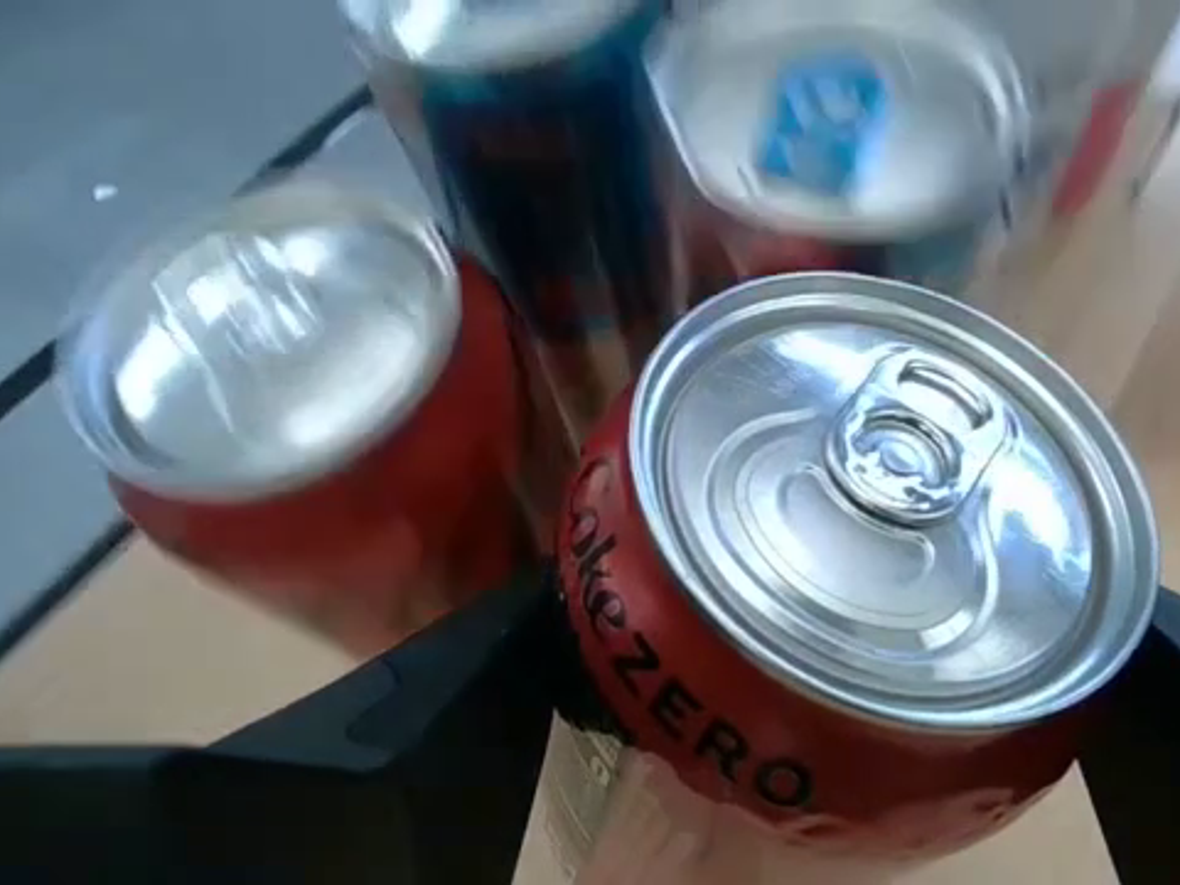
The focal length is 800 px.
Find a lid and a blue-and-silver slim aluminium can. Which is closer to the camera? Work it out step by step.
Lid: pixel (891, 495), depth ≈ 7.8 cm
Blue-and-silver slim aluminium can: pixel (510, 87), depth ≈ 12.4 cm
Compare the depths: 7.8 < 12.4
Closer: lid
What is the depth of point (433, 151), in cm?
14.0
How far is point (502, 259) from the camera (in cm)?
15.7
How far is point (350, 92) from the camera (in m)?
1.722
